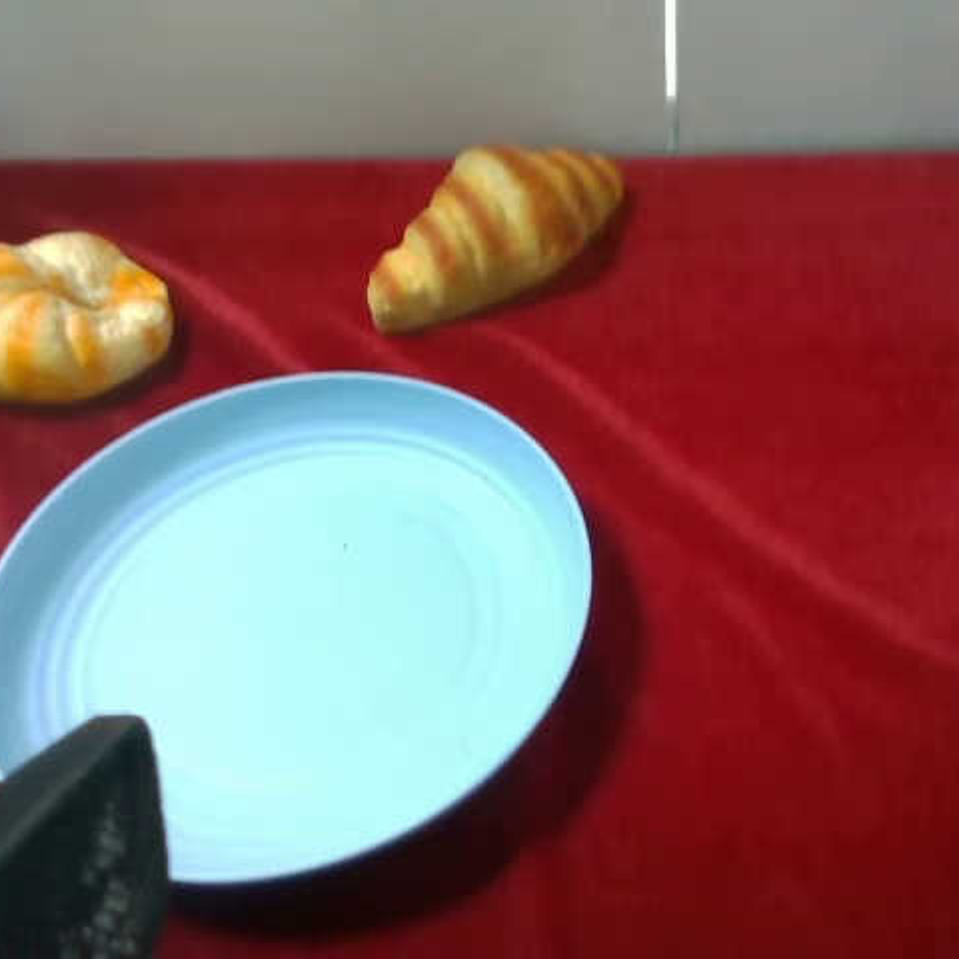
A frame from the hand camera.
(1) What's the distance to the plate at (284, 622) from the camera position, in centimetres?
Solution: 46.8 centimetres
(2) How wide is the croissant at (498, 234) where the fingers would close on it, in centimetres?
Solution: 7.6 centimetres
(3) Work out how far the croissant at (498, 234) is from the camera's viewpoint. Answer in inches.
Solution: 22.6 inches
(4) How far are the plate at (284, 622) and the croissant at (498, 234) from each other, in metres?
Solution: 0.215 metres
